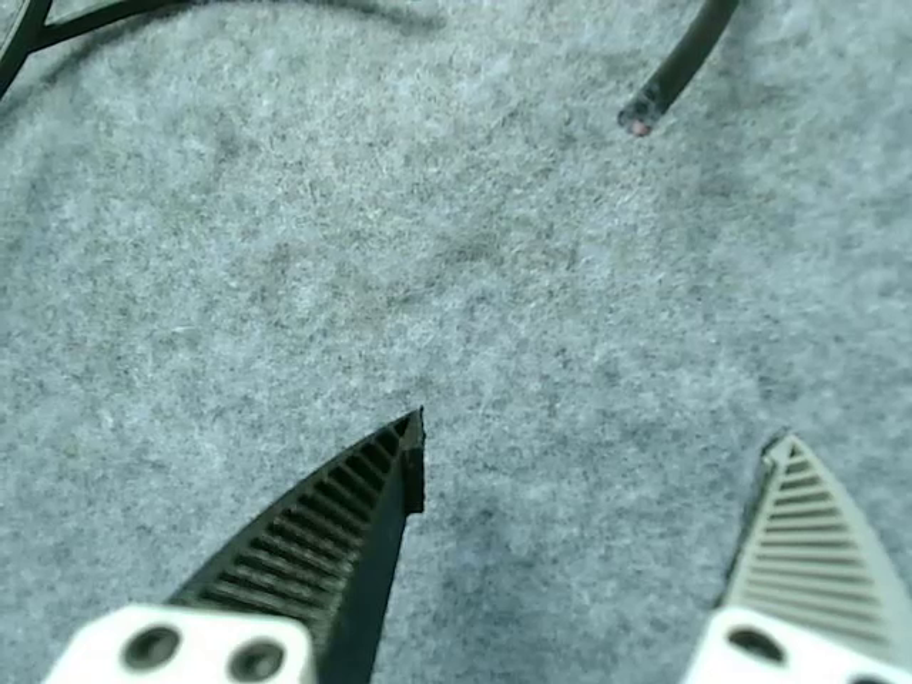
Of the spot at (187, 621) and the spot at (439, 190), the spot at (187, 621) is higher.
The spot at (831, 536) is 2.7 cm above the work surface.
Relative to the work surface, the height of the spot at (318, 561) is 4.8 cm.
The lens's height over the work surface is 12.9 cm.
